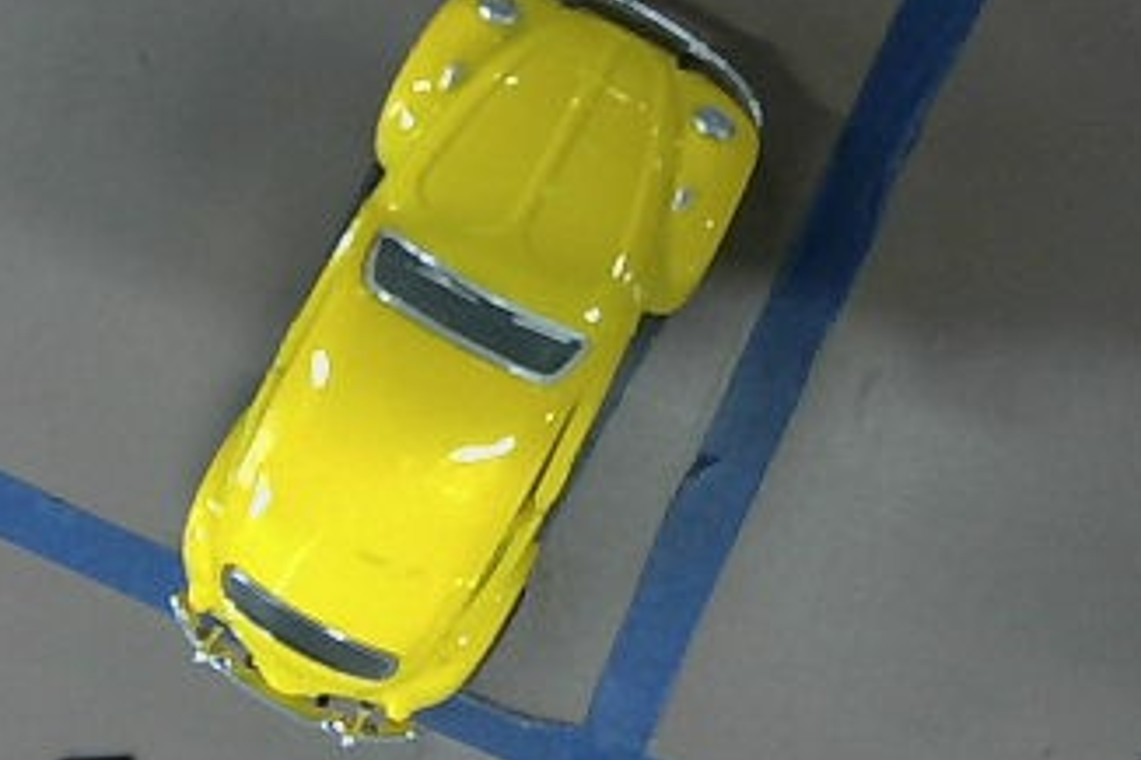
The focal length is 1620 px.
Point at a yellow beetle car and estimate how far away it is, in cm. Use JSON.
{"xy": [565, 141], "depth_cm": 20.3}
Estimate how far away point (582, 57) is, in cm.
20.6
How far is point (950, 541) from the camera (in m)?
0.23
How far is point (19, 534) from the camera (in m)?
0.25
